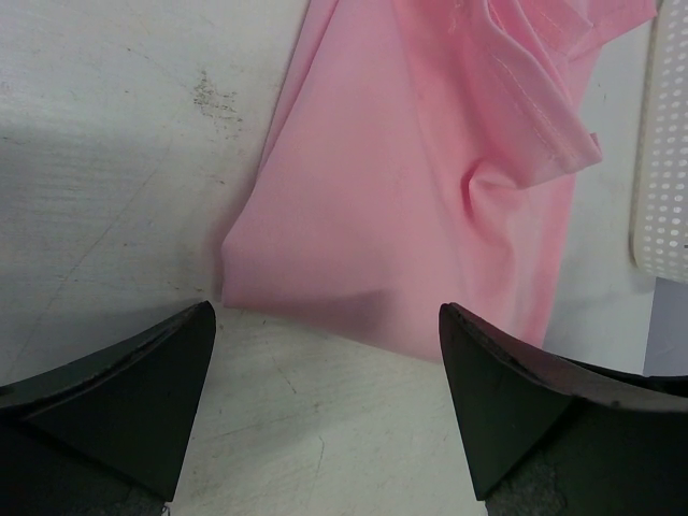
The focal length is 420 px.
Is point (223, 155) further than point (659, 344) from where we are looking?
No

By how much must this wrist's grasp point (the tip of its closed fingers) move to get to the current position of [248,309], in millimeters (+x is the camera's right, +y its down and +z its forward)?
(-31, 1, 14)

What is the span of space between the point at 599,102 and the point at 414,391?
30.5 cm

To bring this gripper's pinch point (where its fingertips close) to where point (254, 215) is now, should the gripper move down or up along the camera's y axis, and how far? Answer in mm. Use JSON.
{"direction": "up", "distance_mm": 35}

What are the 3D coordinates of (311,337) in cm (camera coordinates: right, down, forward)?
(-1.3, 3.3, 18.6)

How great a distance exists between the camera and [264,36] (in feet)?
0.51

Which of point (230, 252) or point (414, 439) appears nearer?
point (230, 252)

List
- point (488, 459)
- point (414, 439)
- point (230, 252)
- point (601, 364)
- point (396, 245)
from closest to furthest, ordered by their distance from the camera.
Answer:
point (488, 459)
point (230, 252)
point (396, 245)
point (414, 439)
point (601, 364)

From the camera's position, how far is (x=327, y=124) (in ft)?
0.56

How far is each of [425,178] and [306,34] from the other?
3.27 inches

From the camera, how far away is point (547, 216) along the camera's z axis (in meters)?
0.30

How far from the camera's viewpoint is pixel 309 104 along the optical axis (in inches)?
6.51

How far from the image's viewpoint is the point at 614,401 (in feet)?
0.21

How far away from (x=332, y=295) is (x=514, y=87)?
0.399ft

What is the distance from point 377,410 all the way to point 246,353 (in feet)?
0.29

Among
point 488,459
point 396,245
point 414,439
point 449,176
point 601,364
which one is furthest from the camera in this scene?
point 601,364

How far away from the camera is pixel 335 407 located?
0.20 metres

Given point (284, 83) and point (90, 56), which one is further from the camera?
point (284, 83)

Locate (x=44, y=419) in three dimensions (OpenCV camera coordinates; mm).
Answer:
(-46, 24, 65)

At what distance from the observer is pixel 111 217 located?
0.13 meters

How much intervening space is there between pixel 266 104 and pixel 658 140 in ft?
1.46

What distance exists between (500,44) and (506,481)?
0.534 feet

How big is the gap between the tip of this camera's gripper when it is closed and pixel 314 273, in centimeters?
2.8

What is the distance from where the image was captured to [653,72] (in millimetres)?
424

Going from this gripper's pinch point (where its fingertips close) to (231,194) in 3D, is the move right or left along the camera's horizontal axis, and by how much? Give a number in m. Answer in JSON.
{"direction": "left", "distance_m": 0.035}

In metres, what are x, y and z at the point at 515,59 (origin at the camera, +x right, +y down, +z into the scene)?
(0.072, -0.084, 0.174)

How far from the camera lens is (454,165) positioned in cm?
22.0
